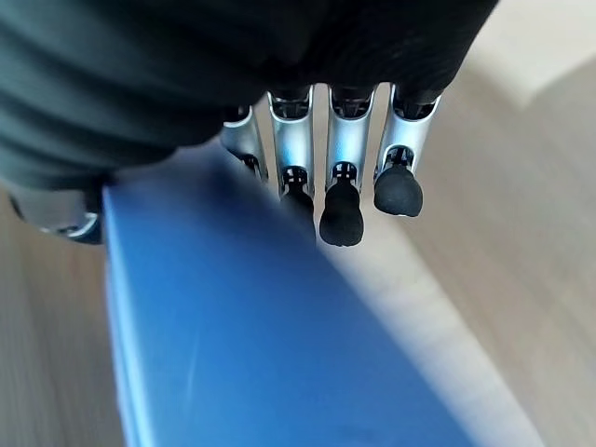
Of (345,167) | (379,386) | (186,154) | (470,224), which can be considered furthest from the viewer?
(470,224)

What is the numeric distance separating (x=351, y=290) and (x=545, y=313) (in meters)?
0.33

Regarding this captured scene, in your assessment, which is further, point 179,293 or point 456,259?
point 456,259

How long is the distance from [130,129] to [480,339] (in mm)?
415

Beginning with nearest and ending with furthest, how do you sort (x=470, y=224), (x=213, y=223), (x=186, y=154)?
(x=213, y=223), (x=186, y=154), (x=470, y=224)

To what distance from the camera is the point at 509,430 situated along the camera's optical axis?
1.019ft

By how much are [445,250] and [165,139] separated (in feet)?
1.21

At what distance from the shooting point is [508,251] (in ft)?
1.00

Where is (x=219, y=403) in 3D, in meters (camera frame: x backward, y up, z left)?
(-0.054, -0.030, 0.012)

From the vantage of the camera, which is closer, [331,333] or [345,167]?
[331,333]

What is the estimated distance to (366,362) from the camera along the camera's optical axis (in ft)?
0.22

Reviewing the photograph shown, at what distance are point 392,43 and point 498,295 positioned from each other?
351mm

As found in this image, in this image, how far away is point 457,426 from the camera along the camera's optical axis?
60 millimetres

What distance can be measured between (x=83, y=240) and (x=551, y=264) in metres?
0.36

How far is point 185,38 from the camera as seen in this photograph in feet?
0.17

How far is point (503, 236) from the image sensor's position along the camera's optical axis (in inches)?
11.96

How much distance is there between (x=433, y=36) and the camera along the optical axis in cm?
6.4

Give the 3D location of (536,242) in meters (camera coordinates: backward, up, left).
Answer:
(-0.278, -0.005, -0.241)

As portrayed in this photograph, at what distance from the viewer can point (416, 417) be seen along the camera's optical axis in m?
0.06

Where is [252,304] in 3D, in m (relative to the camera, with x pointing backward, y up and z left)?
(-0.069, -0.016, 0.007)

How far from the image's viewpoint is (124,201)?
84mm

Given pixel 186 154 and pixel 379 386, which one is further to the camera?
pixel 186 154
